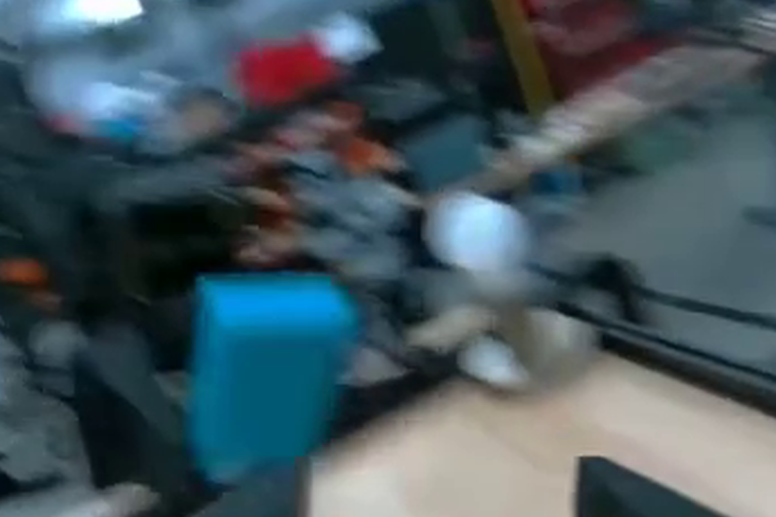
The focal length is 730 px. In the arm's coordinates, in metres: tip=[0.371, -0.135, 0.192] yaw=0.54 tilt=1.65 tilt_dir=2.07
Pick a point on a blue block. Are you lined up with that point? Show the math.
Blue block: pixel (273, 320)
Spot straight below the gripper: below the image
Offset right in the image ≈ -0.031 m
Offset up in the image ≈ 0.088 m
Image right, in the arm's axes = (cos(yaw), sin(yaw)) = (cos(0.54), sin(0.54)) = (0.858, 0.514)
Image up, in the arm's axes = (-sin(yaw), cos(yaw)) = (-0.514, 0.858)
Move = offset right × image right + offset up × image up = -0.031 × (0.858, 0.514) + 0.088 × (-0.514, 0.858) = (-0.072, 0.060) m
Goal = tip + move = (0.371, -0.135) + (-0.072, 0.060) = (0.299, -0.075) m
Distance to move = √((-0.072)² + 0.060²) = 0.094 m
Lined up (within 0.02 m)? 0.094 ≥ 0.02, so no
